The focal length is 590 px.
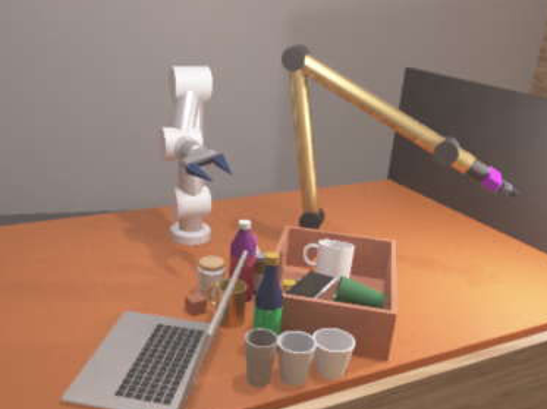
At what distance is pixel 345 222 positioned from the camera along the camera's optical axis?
2.036 m

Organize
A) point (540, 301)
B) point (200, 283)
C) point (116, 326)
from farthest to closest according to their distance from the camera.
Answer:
point (540, 301)
point (200, 283)
point (116, 326)

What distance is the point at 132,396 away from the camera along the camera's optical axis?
3.547 feet

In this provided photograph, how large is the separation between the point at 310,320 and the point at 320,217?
0.494m

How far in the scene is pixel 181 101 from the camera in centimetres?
163.8

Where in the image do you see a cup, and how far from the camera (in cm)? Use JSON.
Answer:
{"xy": [358, 293], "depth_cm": 132.8}

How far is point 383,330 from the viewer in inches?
49.56

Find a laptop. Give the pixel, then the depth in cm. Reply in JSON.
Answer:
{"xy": [147, 364], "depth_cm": 117.8}

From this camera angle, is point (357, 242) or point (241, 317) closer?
point (241, 317)

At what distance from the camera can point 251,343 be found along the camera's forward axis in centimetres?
117.1

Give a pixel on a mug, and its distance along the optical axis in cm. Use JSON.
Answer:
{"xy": [332, 258], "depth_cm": 146.7}

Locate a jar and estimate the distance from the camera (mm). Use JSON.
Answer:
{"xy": [210, 274], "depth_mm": 1440}

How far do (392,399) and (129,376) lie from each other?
54.7 cm

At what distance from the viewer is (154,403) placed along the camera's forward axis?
106.7 centimetres

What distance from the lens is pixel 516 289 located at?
165.6cm

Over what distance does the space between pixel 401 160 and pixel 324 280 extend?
1.145 meters

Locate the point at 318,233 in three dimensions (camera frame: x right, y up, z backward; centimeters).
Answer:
(12.4, -8.1, -163.2)

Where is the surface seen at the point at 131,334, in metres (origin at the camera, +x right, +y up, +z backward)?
(-0.316, -0.289, -1.274)

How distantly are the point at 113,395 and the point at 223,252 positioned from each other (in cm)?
70.8

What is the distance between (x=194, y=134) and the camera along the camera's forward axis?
1.632 m

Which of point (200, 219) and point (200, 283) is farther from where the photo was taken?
point (200, 219)
